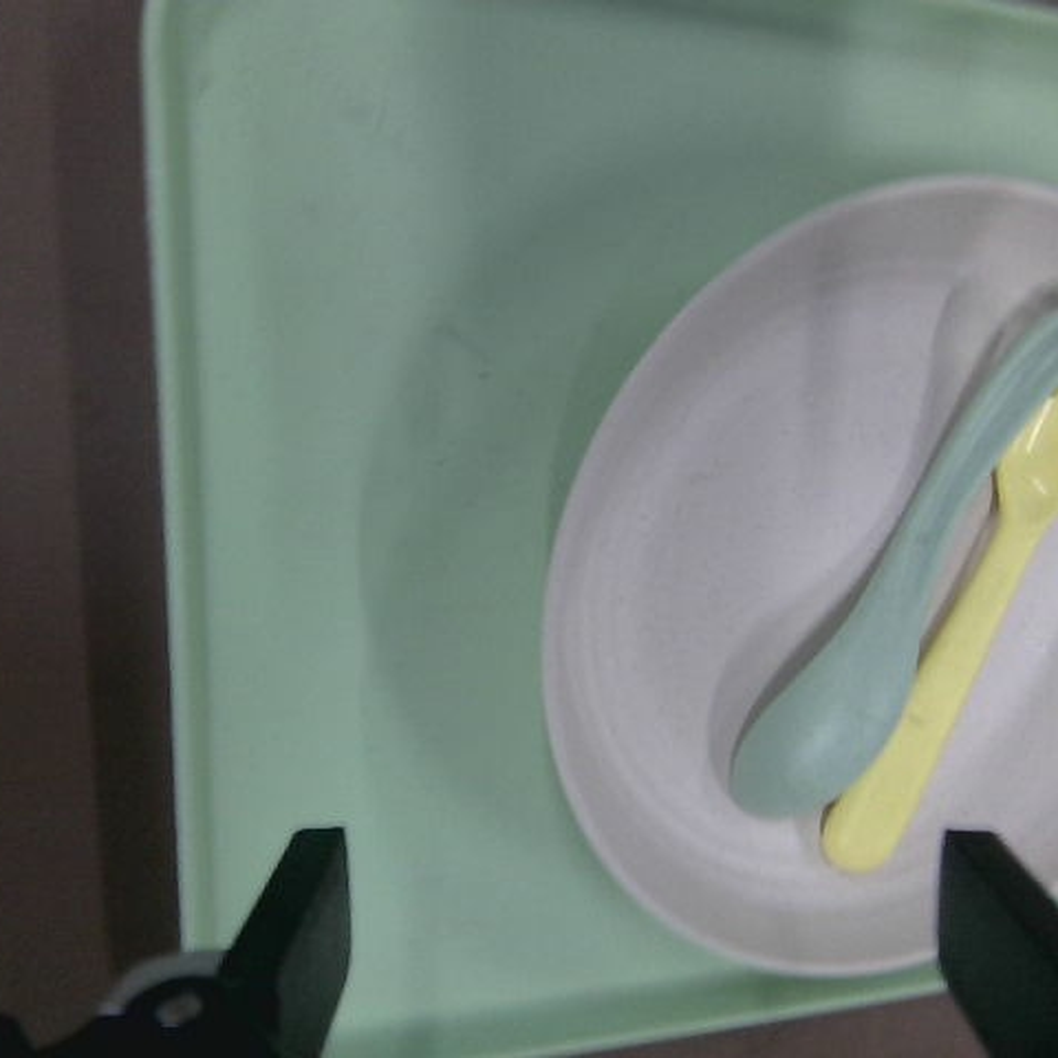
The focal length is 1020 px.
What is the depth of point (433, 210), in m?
0.257
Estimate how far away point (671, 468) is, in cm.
27.9
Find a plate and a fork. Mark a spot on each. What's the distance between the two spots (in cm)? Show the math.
Plate: at (754, 463), depth ≈ 28.1 cm
Fork: at (1048, 457), depth ≈ 28.6 cm
Offset in the image plane ≈ 8.3 cm
Depth offset = 28.6 − 28.1 = 0.5 cm
Distance = √(offset in the image plane² + depth offset²) = √(8.3² + 0.5²) = 8.3 cm
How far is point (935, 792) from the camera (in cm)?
31.5
